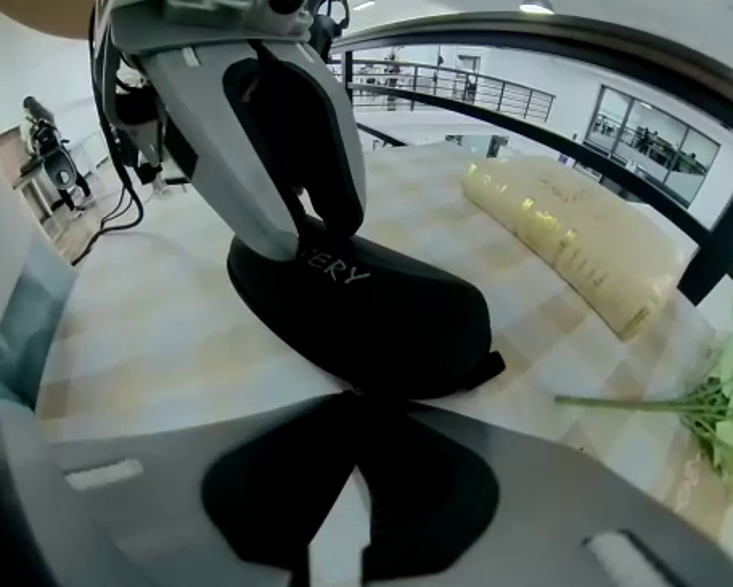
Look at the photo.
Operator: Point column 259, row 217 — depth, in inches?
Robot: 3.0 inches from the camera.
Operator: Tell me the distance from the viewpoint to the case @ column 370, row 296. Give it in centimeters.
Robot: 9.4 centimeters or so.
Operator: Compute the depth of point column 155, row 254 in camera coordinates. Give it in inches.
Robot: About 7.2 inches.
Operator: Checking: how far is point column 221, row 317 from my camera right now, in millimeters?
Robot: I'd say 144 millimeters.
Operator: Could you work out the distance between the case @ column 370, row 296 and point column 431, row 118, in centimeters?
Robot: About 455.0 centimeters.
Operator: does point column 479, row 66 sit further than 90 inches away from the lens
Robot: Yes.
